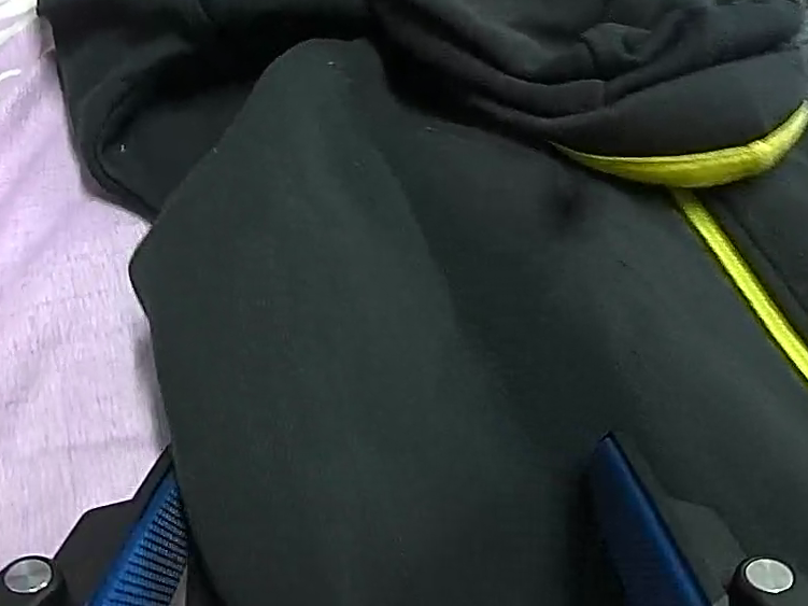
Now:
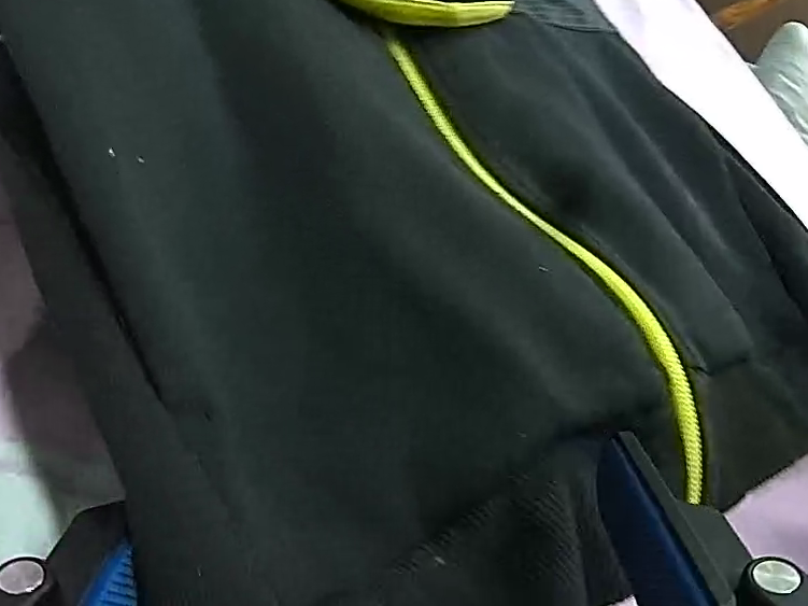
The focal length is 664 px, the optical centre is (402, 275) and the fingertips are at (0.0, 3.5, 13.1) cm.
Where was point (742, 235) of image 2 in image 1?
out of view
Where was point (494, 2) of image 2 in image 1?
[794, 116]
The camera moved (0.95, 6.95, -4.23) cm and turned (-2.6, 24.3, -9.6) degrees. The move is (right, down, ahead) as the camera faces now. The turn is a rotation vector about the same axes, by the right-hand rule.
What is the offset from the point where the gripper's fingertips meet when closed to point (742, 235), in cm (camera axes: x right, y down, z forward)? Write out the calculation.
Same point in image 1: out of view, so can't triangulate
Estimated depth ≈ 26.7 cm
Right of the camera ≈ 15.1 cm
Down from the camera ≈ -1.8 cm
From the fingertips = (right, down, depth) - fingertips = (15.1, -1.8, 26.7) - (0.0, 3.5, 13.1) = (15.1, -5.3, 13.6) cm
Between the fingers? no
